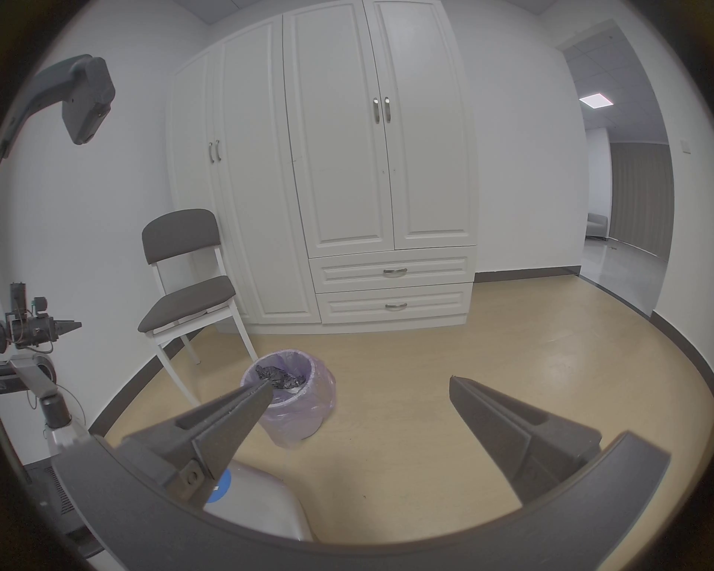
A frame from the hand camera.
Prompt: Which sits further from the lens, pixel (492, 300) or pixel (433, 306)?
Response: pixel (492, 300)

Prompt: Please tell me the depth of pixel (452, 422) as seen from the camera. (in cm) Digits only.
Response: 51.5

Prompt: From the camera's point of view, is pixel (491, 232) or pixel (242, 266) farther away?
Response: pixel (491, 232)

Prompt: Is it the case that pixel (480, 232) is closer to the camera than pixel (427, 363)? Return a boolean.
Response: false

Prompt: What is the distance between pixel (492, 300) and pixel (480, 232), measured point to point? (in cm) Digits only.
Response: 51.1

Prompt: Estimate the real-world distance between pixel (433, 306) and pixel (427, 363). (in cm) Digits only.
Response: 29.2

Prompt: I'd like to know the distance between pixel (452, 422) and pixel (491, 232). (in cm) Digits only.
Response: 134.1

